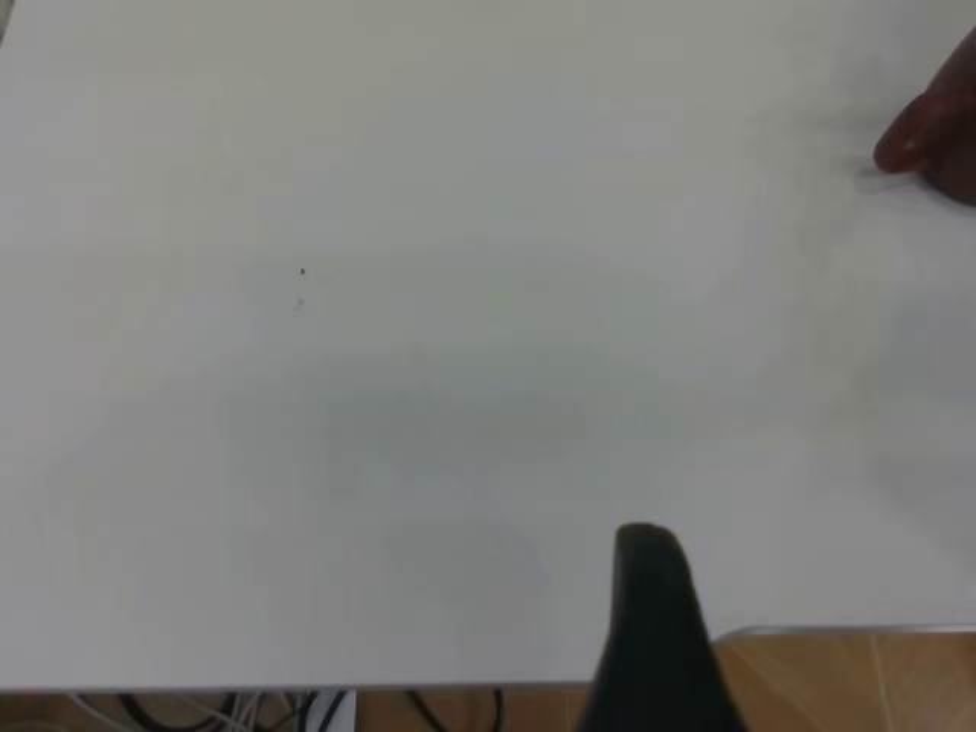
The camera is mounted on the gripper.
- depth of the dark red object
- roughly 53.8 cm
